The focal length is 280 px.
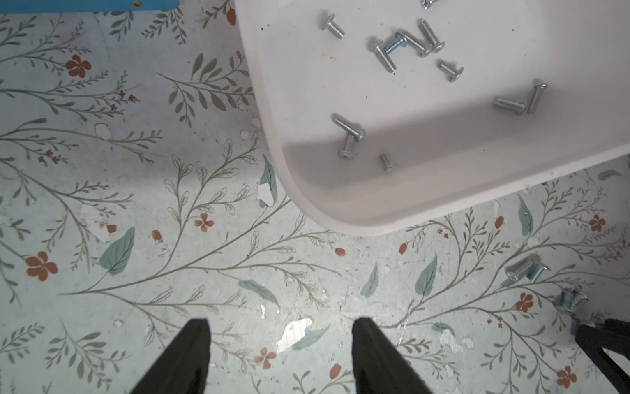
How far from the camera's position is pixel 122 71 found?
0.17 m

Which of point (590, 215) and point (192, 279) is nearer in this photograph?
point (192, 279)

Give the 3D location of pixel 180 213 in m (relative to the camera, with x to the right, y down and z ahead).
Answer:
(-0.095, 0.010, 0.186)

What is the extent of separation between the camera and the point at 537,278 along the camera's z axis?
0.814ft

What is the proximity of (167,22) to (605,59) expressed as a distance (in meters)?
0.30

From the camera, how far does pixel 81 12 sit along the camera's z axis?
0.514 feet

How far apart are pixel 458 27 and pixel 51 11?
0.28 meters

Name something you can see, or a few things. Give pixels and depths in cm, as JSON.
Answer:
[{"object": "good dozen screws", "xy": [388, 51], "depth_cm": 19.9}]

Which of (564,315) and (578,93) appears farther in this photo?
(564,315)

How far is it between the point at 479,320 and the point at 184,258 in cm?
23.6

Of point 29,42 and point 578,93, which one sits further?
point 578,93

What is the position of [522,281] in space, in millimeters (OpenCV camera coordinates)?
(168, 64, 251)

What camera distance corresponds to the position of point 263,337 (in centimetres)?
20.6

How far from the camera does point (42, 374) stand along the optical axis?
176mm

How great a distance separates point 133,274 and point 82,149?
0.09 metres

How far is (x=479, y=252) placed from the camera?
240mm

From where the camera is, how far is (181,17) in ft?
0.57

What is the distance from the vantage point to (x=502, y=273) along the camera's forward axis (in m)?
0.25
